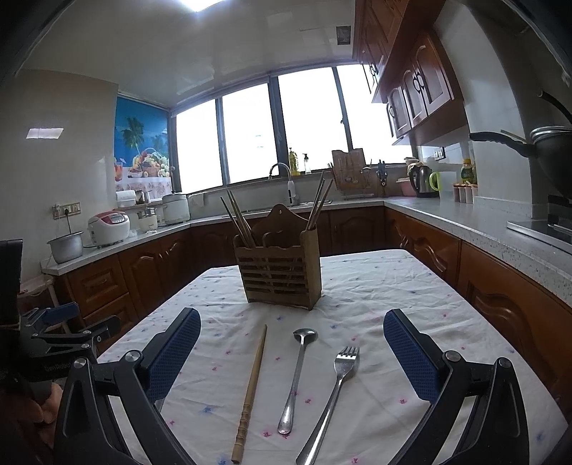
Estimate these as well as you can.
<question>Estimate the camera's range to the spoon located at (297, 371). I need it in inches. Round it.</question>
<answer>about 8 inches</answer>
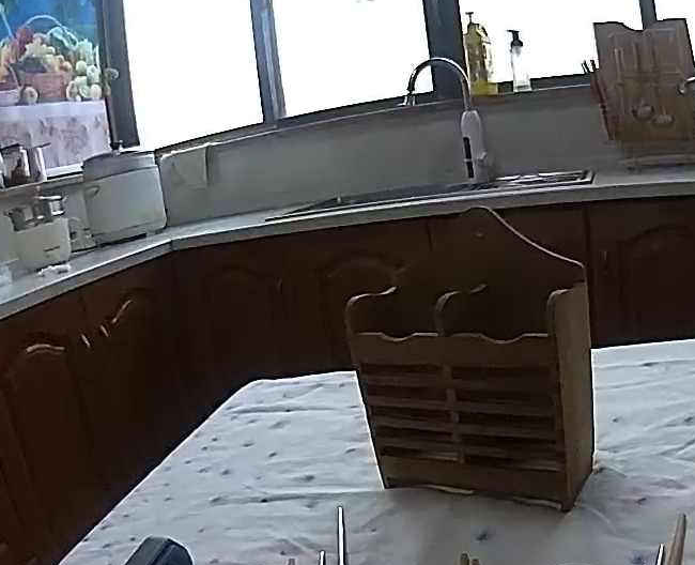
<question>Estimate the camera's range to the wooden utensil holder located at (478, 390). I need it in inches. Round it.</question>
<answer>about 14 inches</answer>
